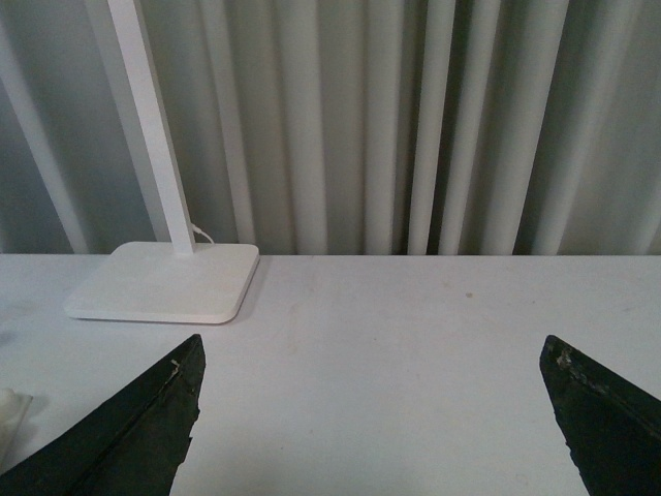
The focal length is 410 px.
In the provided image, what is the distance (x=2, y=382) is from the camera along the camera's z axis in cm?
38.6

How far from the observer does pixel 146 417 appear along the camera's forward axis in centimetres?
7.3

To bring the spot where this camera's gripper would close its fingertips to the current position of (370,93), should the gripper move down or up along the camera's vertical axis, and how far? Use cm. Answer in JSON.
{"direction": "up", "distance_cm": 21.7}

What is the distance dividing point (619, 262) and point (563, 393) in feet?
1.862

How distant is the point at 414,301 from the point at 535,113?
26.6 cm

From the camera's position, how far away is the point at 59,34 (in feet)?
1.652

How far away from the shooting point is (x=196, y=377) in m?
0.095

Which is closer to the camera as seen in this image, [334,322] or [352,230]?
[334,322]

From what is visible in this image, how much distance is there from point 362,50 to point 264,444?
1.429 feet

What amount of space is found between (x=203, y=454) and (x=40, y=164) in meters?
0.479

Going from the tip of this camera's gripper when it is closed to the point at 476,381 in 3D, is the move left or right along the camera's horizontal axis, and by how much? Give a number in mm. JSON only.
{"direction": "right", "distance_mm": 127}

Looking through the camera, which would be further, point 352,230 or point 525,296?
point 352,230

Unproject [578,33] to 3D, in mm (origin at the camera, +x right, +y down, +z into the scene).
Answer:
(282, -250, 463)

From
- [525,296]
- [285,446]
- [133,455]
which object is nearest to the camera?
[133,455]

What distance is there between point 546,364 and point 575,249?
0.597 metres

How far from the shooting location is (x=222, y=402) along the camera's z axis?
0.364m

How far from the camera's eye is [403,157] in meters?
0.546

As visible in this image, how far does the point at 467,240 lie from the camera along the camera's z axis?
610 mm

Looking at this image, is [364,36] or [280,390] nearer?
[280,390]

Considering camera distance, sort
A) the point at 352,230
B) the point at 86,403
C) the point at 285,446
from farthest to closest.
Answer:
the point at 352,230 > the point at 86,403 > the point at 285,446

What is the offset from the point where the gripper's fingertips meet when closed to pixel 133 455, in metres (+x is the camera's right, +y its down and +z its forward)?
(-0.042, 0.013, -0.029)

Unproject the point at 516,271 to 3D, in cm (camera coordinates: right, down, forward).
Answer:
(24.5, 2.4, 54.0)

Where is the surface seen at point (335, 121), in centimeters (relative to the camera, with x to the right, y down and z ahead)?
(0.6, -17.0, 53.1)

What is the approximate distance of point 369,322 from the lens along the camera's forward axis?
17.89 inches

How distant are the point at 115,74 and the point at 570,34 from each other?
548mm

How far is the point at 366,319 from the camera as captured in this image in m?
0.460

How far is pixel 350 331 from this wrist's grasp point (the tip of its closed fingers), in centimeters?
34.8
